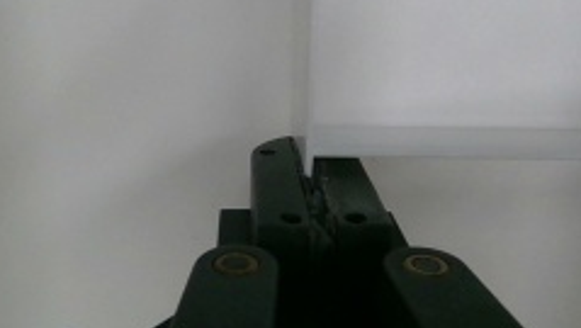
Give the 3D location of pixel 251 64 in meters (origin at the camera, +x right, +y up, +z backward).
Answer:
(-0.012, 0.031, -0.162)

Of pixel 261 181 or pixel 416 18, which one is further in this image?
pixel 416 18

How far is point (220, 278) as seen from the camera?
7.0 cm

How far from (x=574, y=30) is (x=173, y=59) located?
12.2 cm

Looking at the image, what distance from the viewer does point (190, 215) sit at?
0.171 metres

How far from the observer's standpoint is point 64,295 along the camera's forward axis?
175 mm

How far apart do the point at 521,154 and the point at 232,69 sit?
0.084 metres

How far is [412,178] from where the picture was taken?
168 millimetres

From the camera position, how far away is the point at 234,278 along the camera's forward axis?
7.0cm

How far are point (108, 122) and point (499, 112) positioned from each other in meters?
0.122

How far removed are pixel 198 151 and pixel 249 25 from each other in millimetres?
42

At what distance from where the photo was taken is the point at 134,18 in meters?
0.156

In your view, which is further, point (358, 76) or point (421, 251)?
point (358, 76)

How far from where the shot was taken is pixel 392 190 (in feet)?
0.556

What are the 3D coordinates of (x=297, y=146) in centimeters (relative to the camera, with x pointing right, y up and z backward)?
(0.2, 0.4, -13.8)

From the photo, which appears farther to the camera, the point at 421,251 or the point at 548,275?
the point at 548,275

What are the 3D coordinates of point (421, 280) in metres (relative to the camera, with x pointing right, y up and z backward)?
(0.017, -0.015, -0.071)

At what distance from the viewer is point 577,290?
0.590ft

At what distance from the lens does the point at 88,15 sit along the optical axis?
0.509 feet

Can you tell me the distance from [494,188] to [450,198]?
14mm
